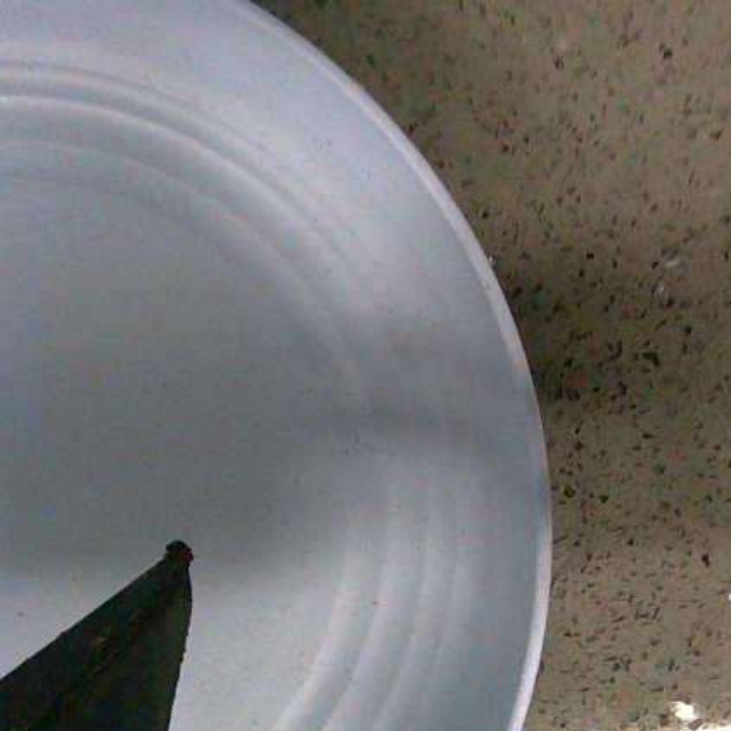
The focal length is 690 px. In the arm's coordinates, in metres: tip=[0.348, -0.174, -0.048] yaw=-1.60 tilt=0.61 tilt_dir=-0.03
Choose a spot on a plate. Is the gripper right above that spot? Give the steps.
Plate: pixel (178, 298)
Going straight down, the gripper lands at: (454, 553)
Gap right in the image ≈ -0.056 m
Gap up in the image ≈ 0.050 m
Image right, in the arm's axes = (cos(yaw), sin(yaw)) = (cos(-1.60), sin(-1.60)) = (-0.029, -1.000)
Image up, in the arm's axes = (-sin(yaw), cos(yaw)) = (1.000, -0.029)
Move = gap right × image right + gap up × image up = -0.056 × (-0.029, -1.000) + 0.050 × (1.000, -0.029) = (0.052, 0.055) m
Target = tip + move = (0.348, -0.174) + (0.052, 0.055) = (0.400, -0.119) m
Length of the move = √(0.052² + 0.055²) = 0.076 m
Lined up (within 0.02 m)? 0.076 ≥ 0.02, so no
